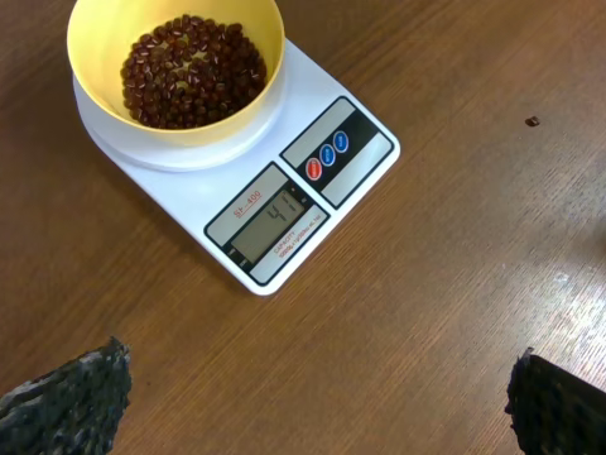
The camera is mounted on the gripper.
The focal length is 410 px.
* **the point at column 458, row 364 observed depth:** 28.1 centimeters
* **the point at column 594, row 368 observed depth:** 28.5 centimeters
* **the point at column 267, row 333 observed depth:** 28.0 centimeters
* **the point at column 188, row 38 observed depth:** 28.2 centimeters
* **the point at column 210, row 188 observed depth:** 27.9 centimeters
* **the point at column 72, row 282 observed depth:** 28.3 centimeters
